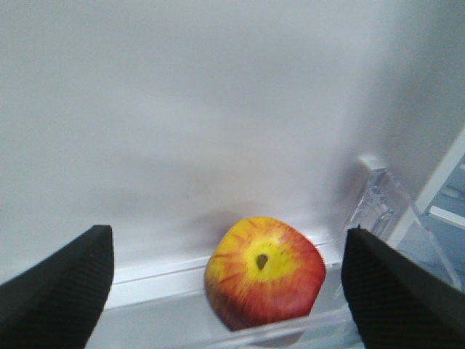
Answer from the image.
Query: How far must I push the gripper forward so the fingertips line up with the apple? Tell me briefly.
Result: Looks like 62 millimetres.
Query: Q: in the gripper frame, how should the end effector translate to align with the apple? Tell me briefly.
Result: Jog 19 millimetres to the right and 55 millimetres down.
